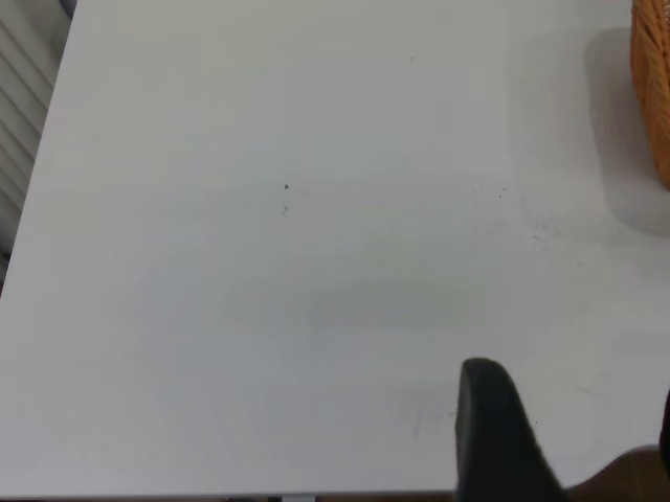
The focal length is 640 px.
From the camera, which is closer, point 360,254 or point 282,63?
point 360,254

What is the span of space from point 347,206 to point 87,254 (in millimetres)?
201

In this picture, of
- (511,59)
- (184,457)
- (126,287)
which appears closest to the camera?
(184,457)

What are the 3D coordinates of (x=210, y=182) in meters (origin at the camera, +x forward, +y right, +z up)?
(0.512, -0.105, 0.061)

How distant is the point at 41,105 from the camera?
0.737 meters

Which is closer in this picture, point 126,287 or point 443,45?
point 126,287

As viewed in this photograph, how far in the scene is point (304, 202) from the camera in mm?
497

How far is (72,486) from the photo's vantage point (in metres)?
0.417

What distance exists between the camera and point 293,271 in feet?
1.549

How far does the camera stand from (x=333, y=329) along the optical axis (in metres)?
0.449

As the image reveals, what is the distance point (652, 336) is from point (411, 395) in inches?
6.52

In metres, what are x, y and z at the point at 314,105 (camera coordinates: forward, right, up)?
(0.539, -0.023, 0.129)

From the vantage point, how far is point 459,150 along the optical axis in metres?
0.508

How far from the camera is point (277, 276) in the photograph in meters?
0.471

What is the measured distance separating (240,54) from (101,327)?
0.874 feet

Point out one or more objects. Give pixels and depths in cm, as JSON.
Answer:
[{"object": "basket", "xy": [653, 94], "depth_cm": 44.2}]

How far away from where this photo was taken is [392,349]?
0.440 meters

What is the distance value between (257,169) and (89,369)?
195 millimetres
